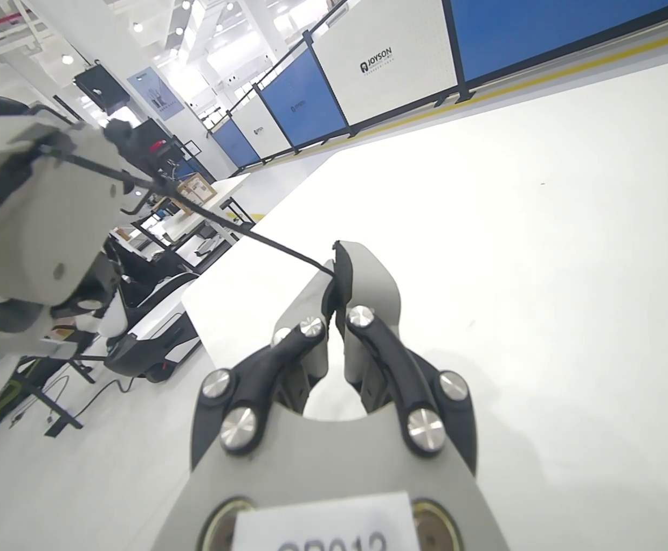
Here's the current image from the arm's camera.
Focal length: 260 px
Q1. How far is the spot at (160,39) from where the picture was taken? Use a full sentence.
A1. The depth of the spot at (160,39) is 4335 mm.

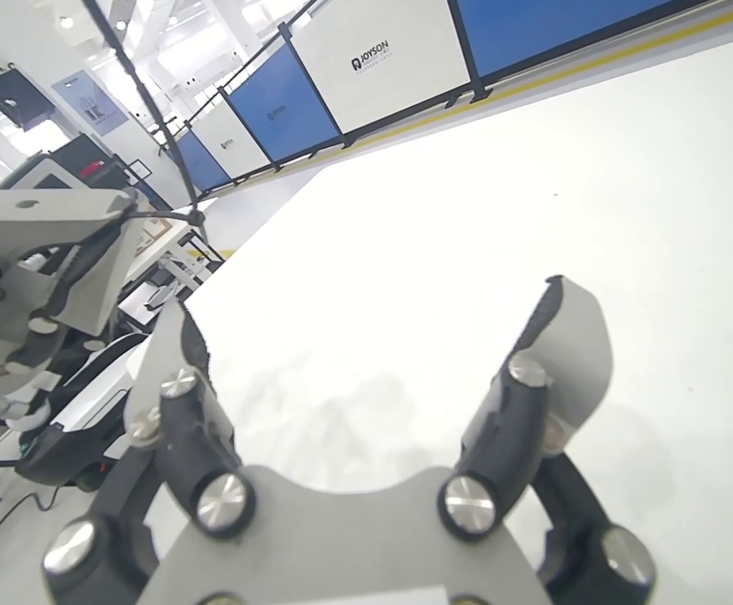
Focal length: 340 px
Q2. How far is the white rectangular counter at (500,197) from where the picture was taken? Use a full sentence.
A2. The depth of the white rectangular counter at (500,197) is 329 mm.

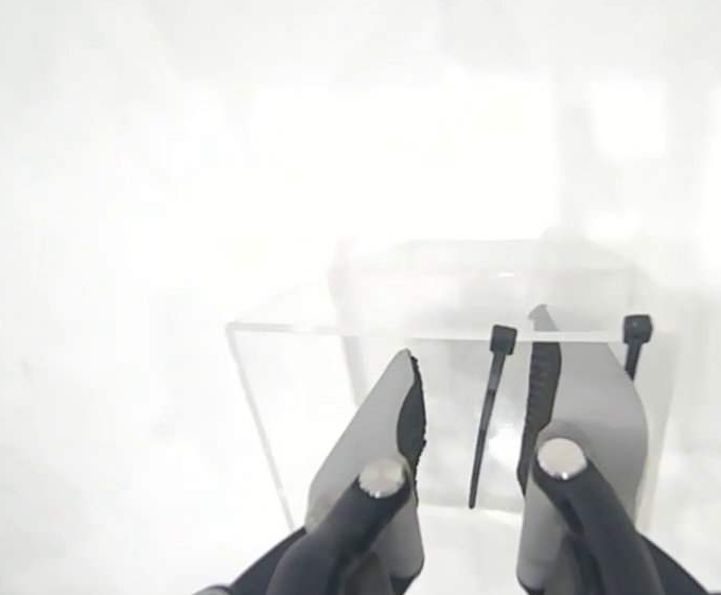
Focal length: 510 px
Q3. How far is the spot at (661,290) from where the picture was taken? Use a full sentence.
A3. The depth of the spot at (661,290) is 105 mm.

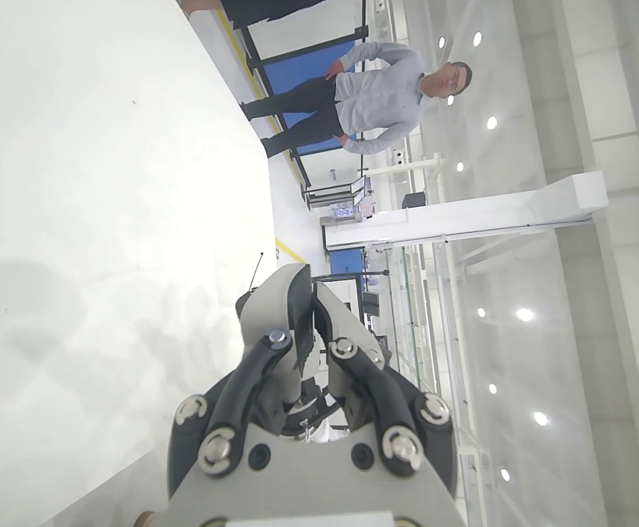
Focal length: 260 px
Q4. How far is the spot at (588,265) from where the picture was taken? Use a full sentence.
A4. The depth of the spot at (588,265) is 2469 mm.

